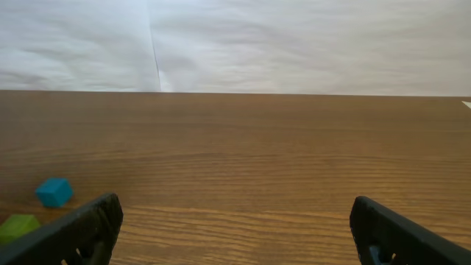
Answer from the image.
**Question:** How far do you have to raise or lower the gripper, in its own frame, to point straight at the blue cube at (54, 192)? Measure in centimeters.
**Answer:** 13.9 down

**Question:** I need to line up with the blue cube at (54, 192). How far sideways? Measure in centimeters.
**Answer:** 23.7 left

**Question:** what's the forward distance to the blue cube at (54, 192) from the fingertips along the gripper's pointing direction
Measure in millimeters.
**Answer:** 161

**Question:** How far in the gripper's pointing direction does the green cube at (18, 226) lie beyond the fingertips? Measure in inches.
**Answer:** 4.1

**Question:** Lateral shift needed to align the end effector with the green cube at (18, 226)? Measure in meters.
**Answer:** 0.238 left

